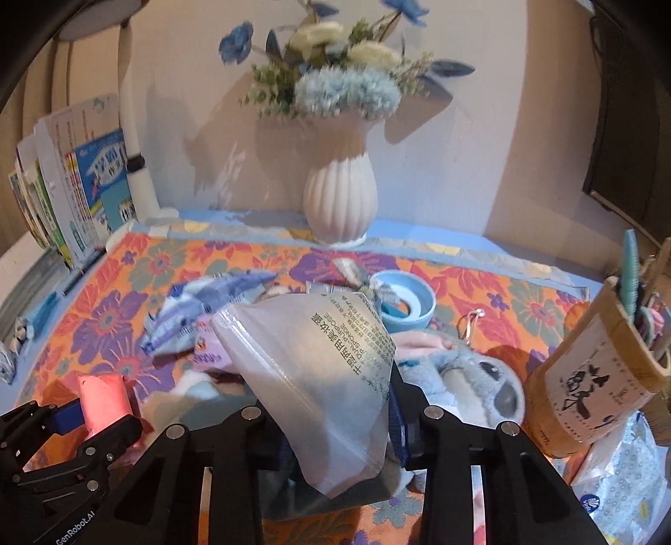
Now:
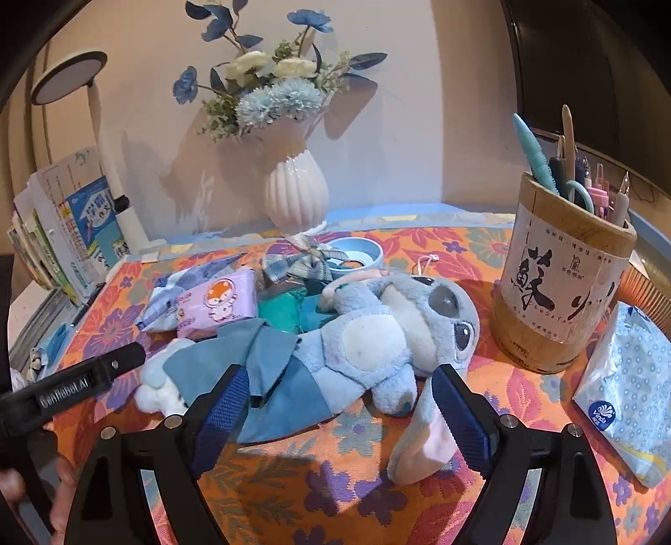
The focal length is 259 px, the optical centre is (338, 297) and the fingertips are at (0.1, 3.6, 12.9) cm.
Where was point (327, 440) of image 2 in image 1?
[363, 511]
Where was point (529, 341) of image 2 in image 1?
[554, 434]
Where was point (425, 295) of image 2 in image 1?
[494, 394]
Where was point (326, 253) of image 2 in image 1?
[379, 295]
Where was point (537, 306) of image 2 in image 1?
[575, 412]
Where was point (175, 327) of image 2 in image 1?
[189, 350]
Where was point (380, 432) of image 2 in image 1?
[413, 506]
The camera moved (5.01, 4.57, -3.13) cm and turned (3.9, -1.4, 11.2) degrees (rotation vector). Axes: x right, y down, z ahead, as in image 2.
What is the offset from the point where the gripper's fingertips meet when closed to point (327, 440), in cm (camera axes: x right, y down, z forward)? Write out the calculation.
Match in image 1: (363, 511)
Lens distortion: too large to triangulate
Depth by eye ≈ 13.8 cm
Right of the camera ≈ -0.7 cm
Down from the camera ≈ 8.6 cm
From the fingertips = (right, down, depth) - fingertips = (-0.7, 8.6, 13.8) - (0.1, 3.6, 12.9) = (-0.8, 5.0, 0.9) cm
If I closed now, would that point be between the fingertips? no
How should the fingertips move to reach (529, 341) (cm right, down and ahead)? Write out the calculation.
Match in image 1: (554, 434)
Lens distortion: too large to triangulate
Depth by eye ≈ 14.0 cm
Right of the camera ≈ 13.0 cm
Down from the camera ≈ 3.1 cm
From the fingertips = (right, down, depth) - fingertips = (13.0, 3.1, 14.0) - (0.1, 3.6, 12.9) = (12.9, -0.5, 1.1) cm
If I closed now, would that point be between the fingertips? no
